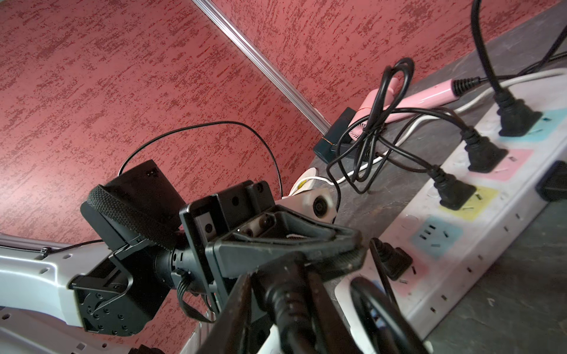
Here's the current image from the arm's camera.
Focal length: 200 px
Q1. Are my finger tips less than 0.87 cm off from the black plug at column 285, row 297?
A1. no

